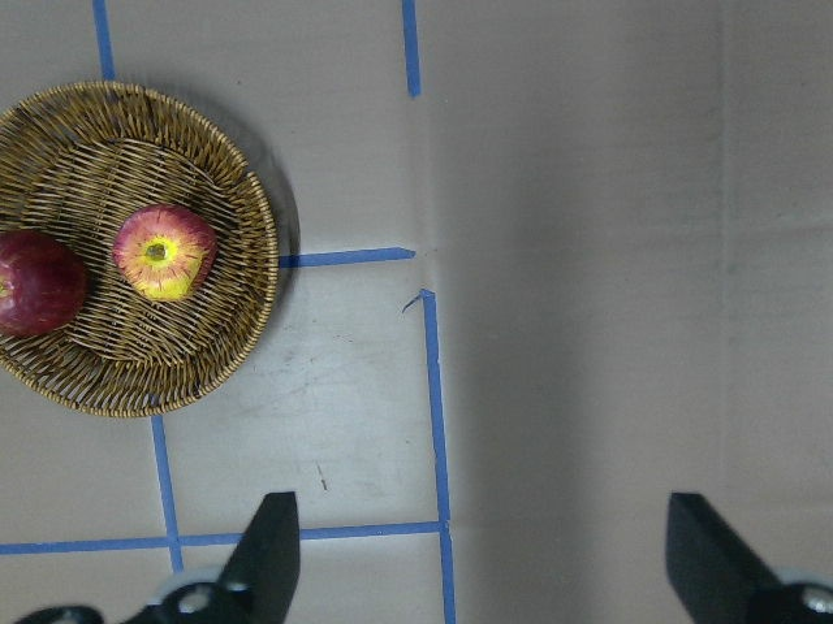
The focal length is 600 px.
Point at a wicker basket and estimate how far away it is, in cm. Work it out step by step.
Location: (94, 152)
Edge pixels: (139, 86), (139, 415)
Size in pixels = 415 - 86 = 329 px
Actual size ≈ 25.2 cm
Distance = focal length × actual size / size in pixels = 600 × 25.2 / 329 = 46.0 cm
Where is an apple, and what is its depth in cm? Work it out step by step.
Location: (165, 243)
Edge pixels: (131, 216), (200, 285)
Size in pixels = √((200 - 131)² + (285 - 216)²) = 98 px
Actual size ≈ 6.7 cm
Distance = focal length × actual size / size in pixels = 600 × 6.7 / 98 = 41.0 cm
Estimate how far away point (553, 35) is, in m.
0.465
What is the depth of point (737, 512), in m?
0.513
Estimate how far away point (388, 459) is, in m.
0.515
